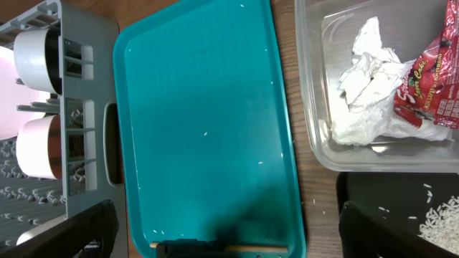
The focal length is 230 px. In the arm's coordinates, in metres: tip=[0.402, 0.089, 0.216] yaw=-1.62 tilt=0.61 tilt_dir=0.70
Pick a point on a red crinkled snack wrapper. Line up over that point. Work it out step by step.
Red crinkled snack wrapper: pixel (426, 99)
Spot straight below the gripper: (303, 156)
Error right in the image ≈ 0.110 m
Error up in the image ≈ 0.060 m
Image right, in the arm's axes = (cos(yaw), sin(yaw)) = (cos(-1.62), sin(-1.62)) = (-0.049, -0.999)
Image up, in the arm's axes = (-sin(yaw), cos(yaw)) = (0.999, -0.049)
Move = error right × image right + error up × image up = 0.110 × (-0.049, -0.999) + 0.060 × (0.999, -0.049) = (0.055, -0.113) m
Target = tip + move = (0.402, 0.089) + (0.055, -0.113) = (0.457, -0.024) m
Length of the move = √(0.055² + (-0.113)²) = 0.126 m
Already lined up (within 0.02 m)? 0.126 ≥ 0.02, so no
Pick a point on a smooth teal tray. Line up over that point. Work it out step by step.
Smooth teal tray: pixel (212, 190)
Spot straight below the gripper: (303, 156)
Error right in the image ≈ -0.130 m
Error up in the image ≈ -0.058 m
Image right, in the arm's axes = (cos(yaw), sin(yaw)) = (cos(-1.62), sin(-1.62)) = (-0.049, -0.999)
Image up, in the arm's axes = (-sin(yaw), cos(yaw)) = (0.999, -0.049)
Move = error right × image right + error up × image up = -0.130 × (-0.049, -0.999) + (-0.058) × (0.999, -0.049) = (-0.052, 0.133) m
Target = tip + move = (0.402, 0.089) + (-0.052, 0.133) = (0.350, 0.222) m
Length of the move = √((-0.052)² + 0.133²) = 0.143 m
Already lined up (within 0.02 m)? 0.143 ≥ 0.02, so no
